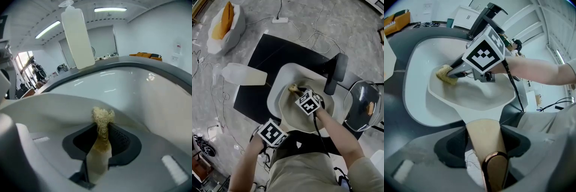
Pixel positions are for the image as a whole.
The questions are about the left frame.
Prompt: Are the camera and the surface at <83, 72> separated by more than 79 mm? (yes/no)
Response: yes

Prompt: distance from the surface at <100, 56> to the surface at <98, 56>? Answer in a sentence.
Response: Measured point to point, the surface at <100, 56> and the surface at <98, 56> are 149 mm apart.

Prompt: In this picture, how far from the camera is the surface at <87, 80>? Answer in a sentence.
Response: From where the picture was taken, the surface at <87, 80> is about 153 mm away.

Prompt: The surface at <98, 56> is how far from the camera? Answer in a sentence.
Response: The camera is separated from the surface at <98, 56> by 3237 mm.

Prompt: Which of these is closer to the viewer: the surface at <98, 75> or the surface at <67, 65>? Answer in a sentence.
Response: In this photo, of the surface at <98, 75> and the surface at <67, 65>, the one closer to the camera is the surface at <98, 75>.

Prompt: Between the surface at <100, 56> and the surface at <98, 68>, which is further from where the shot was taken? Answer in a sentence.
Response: In terms of distance to the camera, between the surface at <98, 68> and the surface at <100, 56> the larger belongs to the surface at <100, 56>.

